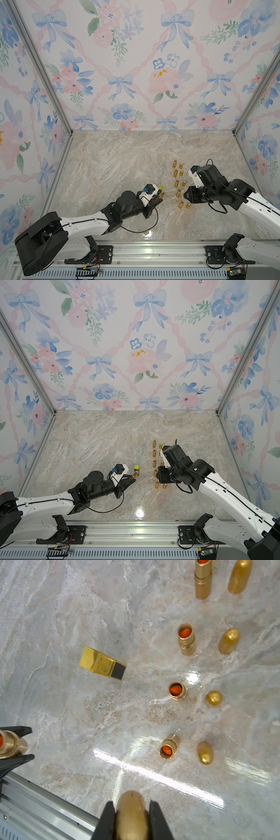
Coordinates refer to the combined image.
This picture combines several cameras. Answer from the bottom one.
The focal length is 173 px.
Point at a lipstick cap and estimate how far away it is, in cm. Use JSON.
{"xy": [131, 827], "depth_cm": 6.9}
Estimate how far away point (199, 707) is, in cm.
22.7
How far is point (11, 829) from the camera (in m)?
0.360
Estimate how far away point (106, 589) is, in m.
0.269
